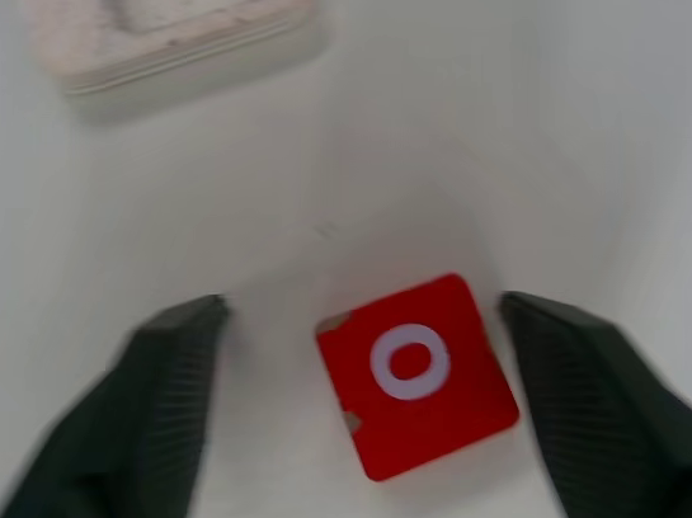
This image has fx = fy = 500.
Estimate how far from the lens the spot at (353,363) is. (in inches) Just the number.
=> 3.7
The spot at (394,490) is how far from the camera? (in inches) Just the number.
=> 3.9
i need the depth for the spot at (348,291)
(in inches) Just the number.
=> 4.1
